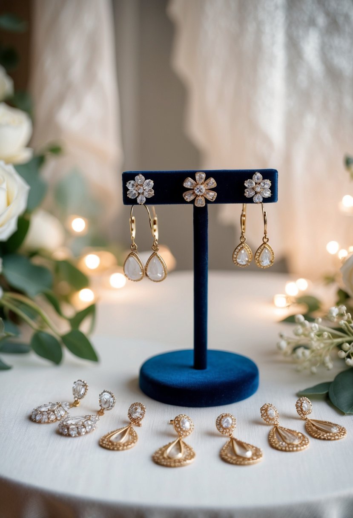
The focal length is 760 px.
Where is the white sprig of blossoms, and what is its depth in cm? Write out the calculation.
Position in the image: (319, 341)
Endpoints: (283, 354), (352, 329)
Size in the image = sqrt((352 - 283)**2 + (354 - 329)**2) = 73 px
Physical size ~ 4.5 cm
Depth = focal length * physical size / size in the image = 760 * 4.5 / 73 = 46.8 cm
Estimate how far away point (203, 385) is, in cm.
42.6
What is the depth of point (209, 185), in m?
0.420
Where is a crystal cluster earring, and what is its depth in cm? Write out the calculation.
Position in the image: (88, 419)
Endpoints: (62, 434), (115, 397)
Size in the image = sqrt((115 - 62)**2 + (434 - 397)**2) = 65 px
Physical size ~ 3.4 cm
Depth = focal length * physical size / size in the image = 760 * 3.4 / 65 = 39.8 cm
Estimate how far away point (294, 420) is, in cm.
41.5
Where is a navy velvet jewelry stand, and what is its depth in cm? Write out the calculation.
Position in the image: (199, 364)
Endpoints: (195, 171), (199, 405)
Size in the image = sqrt((199 - 195)**2 + (405 - 171)**2) = 234 px
Physical size ~ 13.3 cm
Depth = focal length * physical size / size in the image = 760 * 13.3 / 234 = 43.2 cm
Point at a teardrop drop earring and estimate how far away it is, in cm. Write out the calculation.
Position in the image: (133, 257)
Endpoints: (132, 205), (135, 282)
Size in the image = sqrt((135 - 132)**2 + (282 - 205)**2) = 77 px
Physical size ~ 4.3 cm
Depth = focal length * physical size / size in the image = 760 * 4.3 / 77 = 42.4 cm
